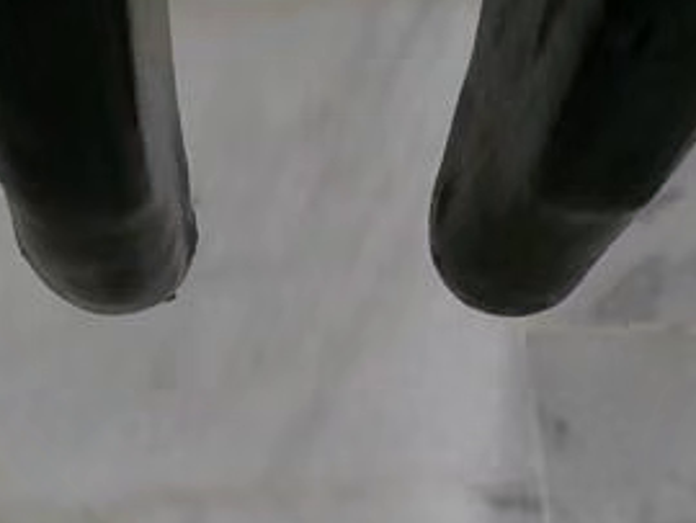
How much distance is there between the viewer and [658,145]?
0.069 metres

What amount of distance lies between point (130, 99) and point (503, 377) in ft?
2.049

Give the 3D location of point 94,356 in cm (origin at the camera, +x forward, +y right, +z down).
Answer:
(65.0, -16.4, 6.2)

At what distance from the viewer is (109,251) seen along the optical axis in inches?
3.30

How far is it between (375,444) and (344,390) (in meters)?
0.043

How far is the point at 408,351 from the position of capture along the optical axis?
0.667 metres

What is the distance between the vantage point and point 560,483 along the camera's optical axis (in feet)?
2.254

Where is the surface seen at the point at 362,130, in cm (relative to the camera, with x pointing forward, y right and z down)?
(64.3, 0.8, -8.0)

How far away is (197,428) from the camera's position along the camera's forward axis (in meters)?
0.661

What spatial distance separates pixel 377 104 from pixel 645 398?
264mm

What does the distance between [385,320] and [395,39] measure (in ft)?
0.575

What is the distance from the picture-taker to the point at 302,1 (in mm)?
627

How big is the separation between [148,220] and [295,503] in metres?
0.613

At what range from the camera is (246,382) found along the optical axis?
0.660 meters

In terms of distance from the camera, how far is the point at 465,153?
95mm

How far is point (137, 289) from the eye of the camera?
0.310 ft

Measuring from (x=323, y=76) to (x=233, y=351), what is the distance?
0.599 feet

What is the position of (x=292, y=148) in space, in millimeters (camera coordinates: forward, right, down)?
(641, -35, -69)
